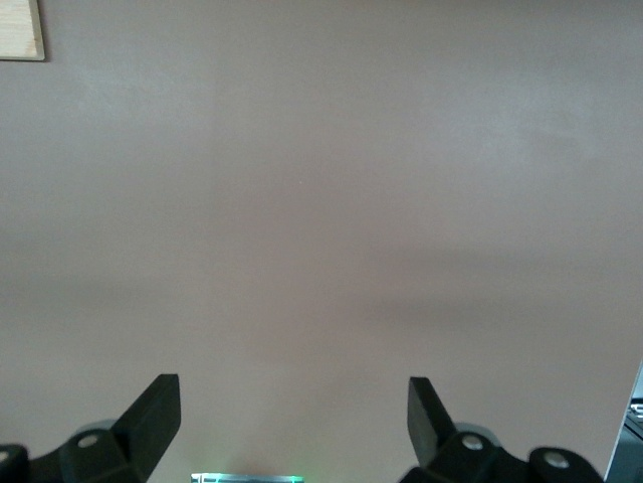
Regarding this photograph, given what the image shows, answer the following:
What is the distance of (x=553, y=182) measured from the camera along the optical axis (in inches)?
23.38

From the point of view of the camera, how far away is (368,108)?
1.806 ft

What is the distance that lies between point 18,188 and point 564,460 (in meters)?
0.680

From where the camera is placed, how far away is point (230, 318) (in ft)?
2.008

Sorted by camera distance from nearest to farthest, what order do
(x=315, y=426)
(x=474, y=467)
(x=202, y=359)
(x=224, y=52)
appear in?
1. (x=474, y=467)
2. (x=224, y=52)
3. (x=202, y=359)
4. (x=315, y=426)

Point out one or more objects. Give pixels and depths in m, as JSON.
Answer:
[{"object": "board", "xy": [20, 30], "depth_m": 0.490}]

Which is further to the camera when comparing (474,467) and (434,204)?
(434,204)

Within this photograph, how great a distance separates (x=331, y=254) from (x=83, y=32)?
1.467ft

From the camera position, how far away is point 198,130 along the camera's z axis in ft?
1.781

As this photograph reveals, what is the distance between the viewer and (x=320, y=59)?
1.743 feet

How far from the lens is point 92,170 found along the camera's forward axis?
54.7 centimetres

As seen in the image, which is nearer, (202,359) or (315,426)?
(202,359)

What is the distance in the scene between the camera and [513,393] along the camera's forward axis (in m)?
0.679

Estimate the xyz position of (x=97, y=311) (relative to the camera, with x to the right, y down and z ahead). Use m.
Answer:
(-0.349, 0.105, 0.595)

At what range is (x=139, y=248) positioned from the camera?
577 millimetres

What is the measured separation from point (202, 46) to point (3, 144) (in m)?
0.306

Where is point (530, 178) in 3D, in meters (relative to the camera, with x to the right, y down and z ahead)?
(0.316, -0.098, 0.590)

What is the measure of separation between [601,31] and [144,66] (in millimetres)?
639
